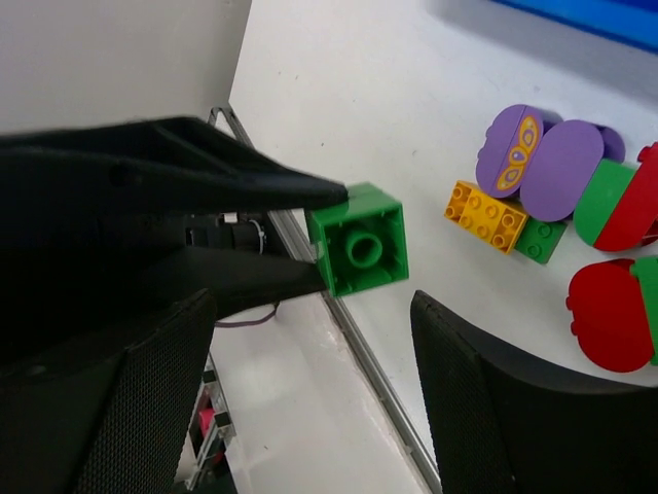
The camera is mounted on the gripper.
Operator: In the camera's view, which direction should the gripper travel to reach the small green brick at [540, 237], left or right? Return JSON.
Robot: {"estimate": "right"}
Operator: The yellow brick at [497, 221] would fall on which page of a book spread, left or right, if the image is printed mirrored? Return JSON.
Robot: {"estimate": "left"}
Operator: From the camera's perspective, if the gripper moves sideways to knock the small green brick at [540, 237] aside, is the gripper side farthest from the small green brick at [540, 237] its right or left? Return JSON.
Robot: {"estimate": "left"}
